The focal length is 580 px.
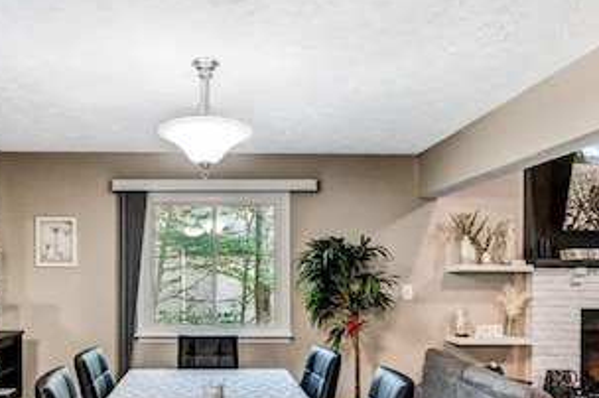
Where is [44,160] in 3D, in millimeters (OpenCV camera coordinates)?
(-2224, -335, 4826)

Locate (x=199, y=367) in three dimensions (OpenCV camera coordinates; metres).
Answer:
(-0.73, 1.23, 4.04)

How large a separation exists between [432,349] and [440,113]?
190 cm

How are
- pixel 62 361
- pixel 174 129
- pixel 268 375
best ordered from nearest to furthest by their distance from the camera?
pixel 174 129 → pixel 268 375 → pixel 62 361

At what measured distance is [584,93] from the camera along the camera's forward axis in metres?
2.97

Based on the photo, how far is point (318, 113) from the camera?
3847 mm

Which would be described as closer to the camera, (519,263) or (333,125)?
(333,125)

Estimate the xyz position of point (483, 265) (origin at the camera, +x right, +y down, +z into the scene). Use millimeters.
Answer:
(1547, 590, 5158)

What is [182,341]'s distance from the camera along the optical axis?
4142mm

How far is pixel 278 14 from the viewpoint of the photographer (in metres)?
2.38

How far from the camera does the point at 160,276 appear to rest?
194 inches

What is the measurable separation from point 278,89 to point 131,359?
8.95 feet

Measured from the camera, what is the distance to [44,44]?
8.40 feet

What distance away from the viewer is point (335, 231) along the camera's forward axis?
202 inches

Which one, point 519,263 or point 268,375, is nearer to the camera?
point 268,375

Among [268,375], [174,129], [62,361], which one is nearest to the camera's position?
[174,129]

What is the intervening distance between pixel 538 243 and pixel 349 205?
167cm

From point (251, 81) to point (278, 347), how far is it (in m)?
2.61

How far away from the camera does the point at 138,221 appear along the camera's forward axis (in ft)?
15.8

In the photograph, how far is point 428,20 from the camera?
2.51 metres

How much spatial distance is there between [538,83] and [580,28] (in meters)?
0.72

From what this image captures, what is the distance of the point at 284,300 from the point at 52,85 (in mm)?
2703
